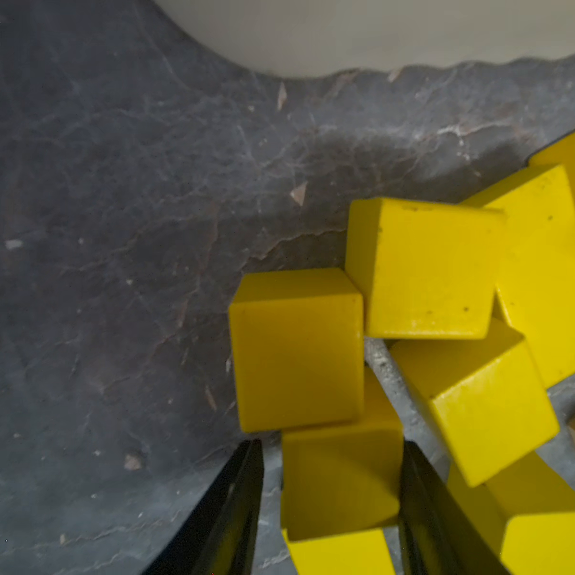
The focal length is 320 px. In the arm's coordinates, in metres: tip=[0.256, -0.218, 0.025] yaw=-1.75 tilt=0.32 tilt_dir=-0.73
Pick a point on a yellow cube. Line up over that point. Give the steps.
Yellow cube: pixel (424, 252)
Spot straight below the gripper: (325, 460)
Offset right in the image ≈ 0.020 m
Offset up in the image ≈ 0.059 m
Image right, in the arm's axes = (cos(yaw), sin(yaw)) = (cos(-1.75), sin(-1.75)) = (-0.178, -0.984)
Image up, in the arm's axes = (-sin(yaw), cos(yaw)) = (0.984, -0.178)
Move = offset right · image right + offset up · image up = 0.020 · (-0.178, -0.984) + 0.059 · (0.984, -0.178) = (0.054, -0.030) m
Goal = tip + move = (0.256, -0.218) + (0.054, -0.030) = (0.310, -0.248) m
Distance to move = √(0.054² + (-0.030)²) = 0.062 m
Lined up to begin with (within 0.02 m)? 0.062 ≥ 0.02, so no
